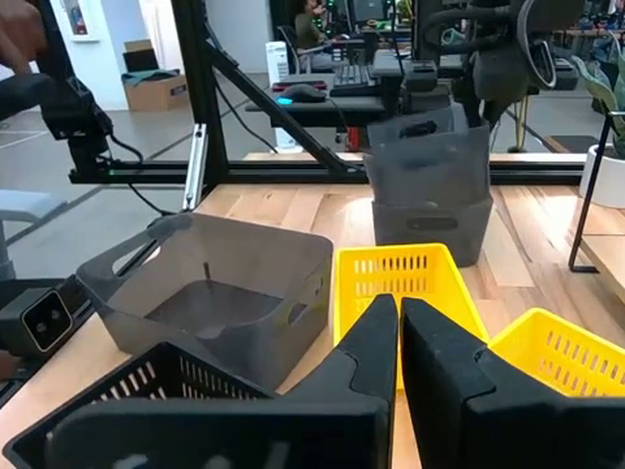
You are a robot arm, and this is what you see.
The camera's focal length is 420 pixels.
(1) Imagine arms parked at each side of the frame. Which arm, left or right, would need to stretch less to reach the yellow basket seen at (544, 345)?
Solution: right
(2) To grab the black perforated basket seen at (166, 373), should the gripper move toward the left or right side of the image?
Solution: left
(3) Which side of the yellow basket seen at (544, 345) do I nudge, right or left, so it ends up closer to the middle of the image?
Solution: right
